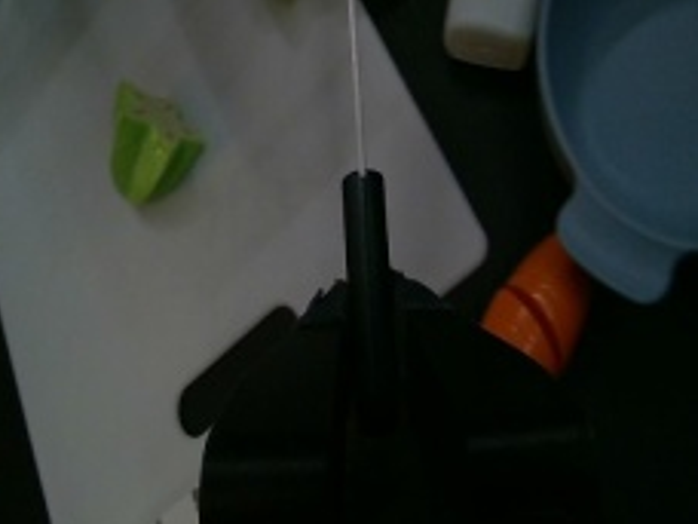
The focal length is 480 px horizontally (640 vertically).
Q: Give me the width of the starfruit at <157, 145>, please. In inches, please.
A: ~2 inches
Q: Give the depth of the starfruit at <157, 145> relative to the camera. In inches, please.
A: ~10 inches
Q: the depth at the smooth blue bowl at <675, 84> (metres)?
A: ~0.22 metres
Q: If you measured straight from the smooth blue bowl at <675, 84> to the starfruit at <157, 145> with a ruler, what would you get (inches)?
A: ~10 inches
